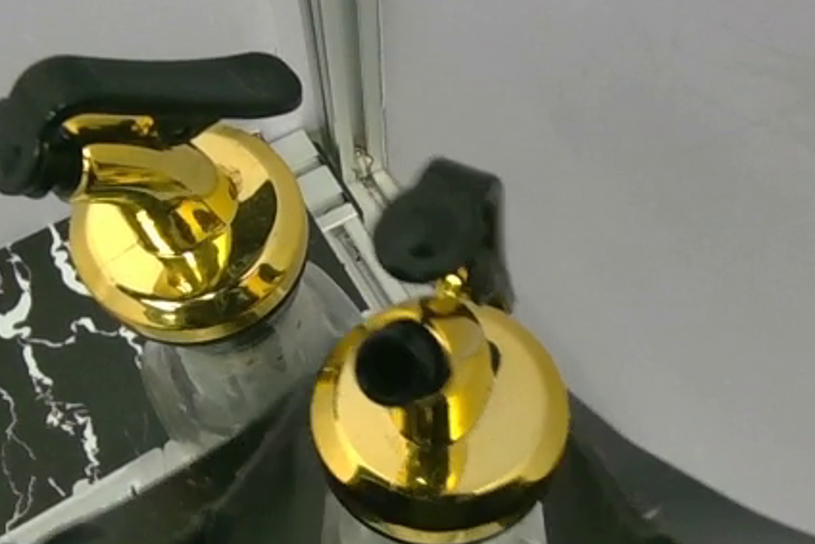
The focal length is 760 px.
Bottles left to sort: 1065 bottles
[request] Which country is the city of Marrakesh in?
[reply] Marrakesh is in Morocco.
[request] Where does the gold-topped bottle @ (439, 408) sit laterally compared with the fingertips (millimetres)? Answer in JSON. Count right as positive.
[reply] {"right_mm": 2}
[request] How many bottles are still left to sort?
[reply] There are 1065 bottles left to sort.
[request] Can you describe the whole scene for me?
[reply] Clear containers with shiny gold tops and black handles stand close together, seen from above. Part of a black surface with white marble-like veins shows on the left. Plain pale grey panels and a pale frame are behind them.
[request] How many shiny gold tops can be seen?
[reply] There are two shiny gold tops.
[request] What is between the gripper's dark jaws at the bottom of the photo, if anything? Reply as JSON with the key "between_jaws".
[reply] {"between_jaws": "a clear container with a shiny gold top"}
